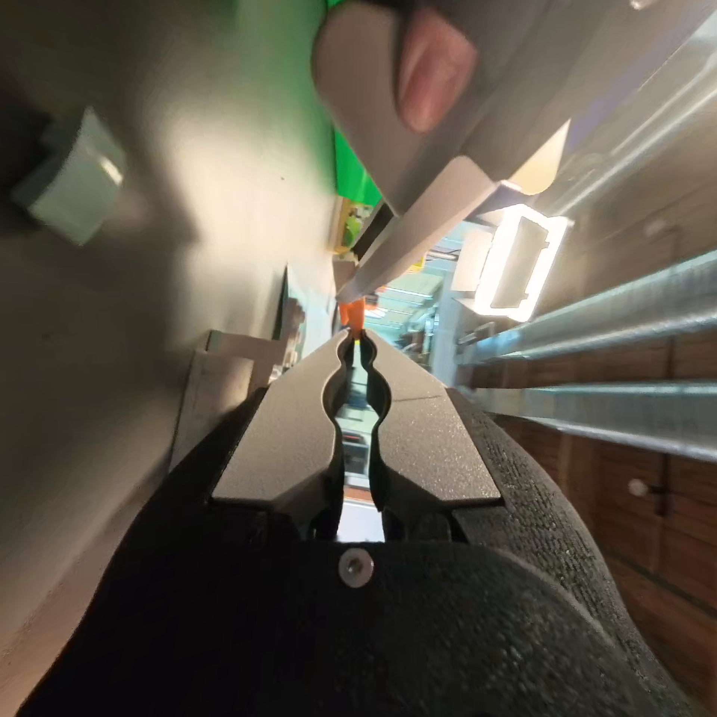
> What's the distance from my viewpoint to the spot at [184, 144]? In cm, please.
7.0cm.
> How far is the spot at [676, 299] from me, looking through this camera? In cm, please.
It's about 181.1cm away.
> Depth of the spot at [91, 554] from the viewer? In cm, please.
It's 6.2cm away.
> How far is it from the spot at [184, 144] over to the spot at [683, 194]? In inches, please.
Estimated: 150.0in.
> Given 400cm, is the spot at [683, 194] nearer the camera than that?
Yes.
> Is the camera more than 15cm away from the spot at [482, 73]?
No.
